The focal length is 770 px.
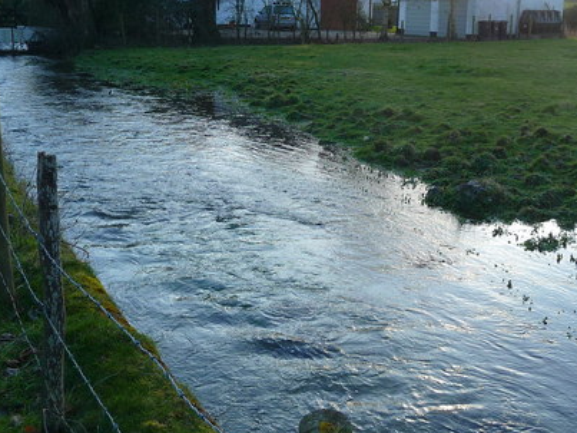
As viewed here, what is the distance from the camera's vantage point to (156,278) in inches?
344

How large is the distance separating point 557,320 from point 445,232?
3.00 meters

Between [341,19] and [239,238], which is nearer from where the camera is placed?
[239,238]

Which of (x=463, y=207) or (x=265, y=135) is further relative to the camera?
(x=265, y=135)

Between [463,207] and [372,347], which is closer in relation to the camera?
[372,347]

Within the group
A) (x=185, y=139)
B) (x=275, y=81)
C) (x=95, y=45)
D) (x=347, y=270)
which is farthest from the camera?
(x=95, y=45)

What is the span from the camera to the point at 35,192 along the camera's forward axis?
11.1 meters

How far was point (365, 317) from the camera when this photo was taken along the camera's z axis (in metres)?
7.87

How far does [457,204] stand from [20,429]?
8130mm

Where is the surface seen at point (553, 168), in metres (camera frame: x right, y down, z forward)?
(4.50, -0.82, 13.01)

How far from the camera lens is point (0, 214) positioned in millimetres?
7065

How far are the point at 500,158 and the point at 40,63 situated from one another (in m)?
26.8

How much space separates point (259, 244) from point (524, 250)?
11.3ft

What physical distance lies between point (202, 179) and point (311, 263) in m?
4.62

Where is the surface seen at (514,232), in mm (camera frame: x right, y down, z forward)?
(3158, 228, 10713)

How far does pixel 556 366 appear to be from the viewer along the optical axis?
694cm

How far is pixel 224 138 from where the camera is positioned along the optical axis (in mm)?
17465

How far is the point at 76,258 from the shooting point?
841 centimetres

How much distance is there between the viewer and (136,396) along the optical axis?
18.1 ft

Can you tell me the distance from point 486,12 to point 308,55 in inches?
793

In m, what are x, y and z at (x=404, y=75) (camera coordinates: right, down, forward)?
(3.83, -4.66, 25.24)

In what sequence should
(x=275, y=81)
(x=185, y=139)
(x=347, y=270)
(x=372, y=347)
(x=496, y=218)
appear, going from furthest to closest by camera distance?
(x=275, y=81), (x=185, y=139), (x=496, y=218), (x=347, y=270), (x=372, y=347)

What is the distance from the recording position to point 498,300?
8371 millimetres
